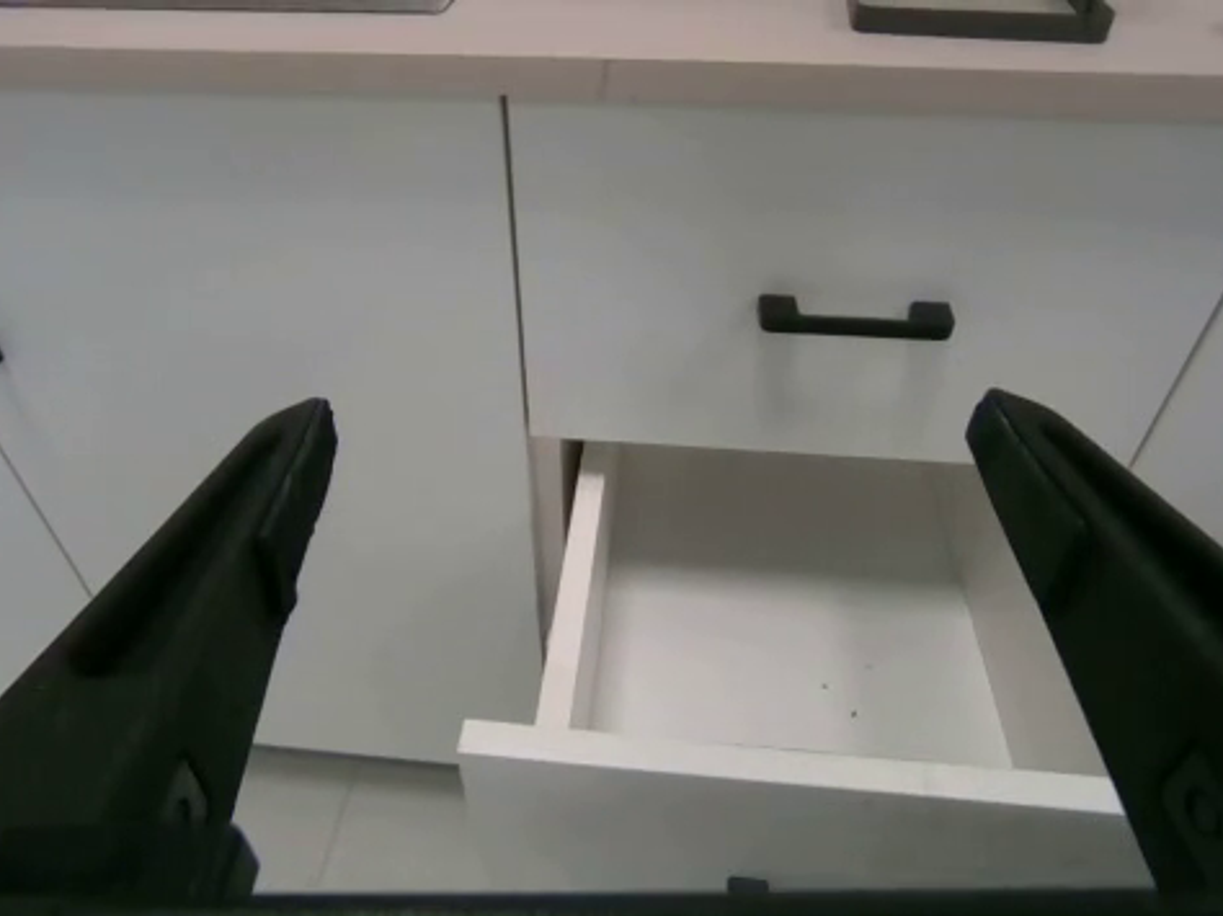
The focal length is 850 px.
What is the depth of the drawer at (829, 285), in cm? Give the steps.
Real size ≈ 36.2 cm
Opposite edges: (522, 276), (1219, 297)
Size in the image = √((1219 − 522)² + (297 − 276)²) = 697 px
Depth = focal length × real size ÷ size in the image = 850 × 36.2 ÷ 697 = 44.1 cm
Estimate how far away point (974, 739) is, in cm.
57.0
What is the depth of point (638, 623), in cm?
63.9
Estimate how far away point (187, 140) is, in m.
0.43
